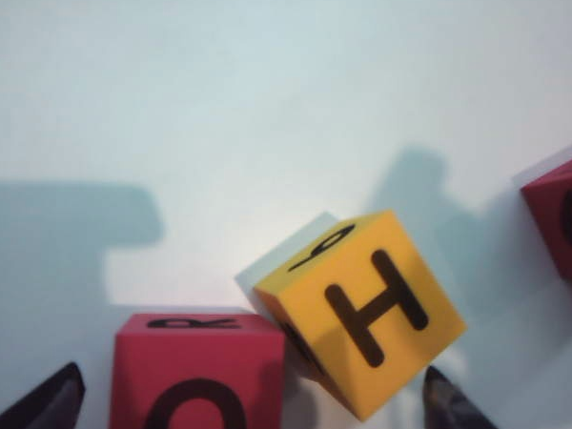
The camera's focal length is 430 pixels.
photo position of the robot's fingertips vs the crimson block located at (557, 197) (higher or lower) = lower
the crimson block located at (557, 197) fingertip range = 18 centimetres
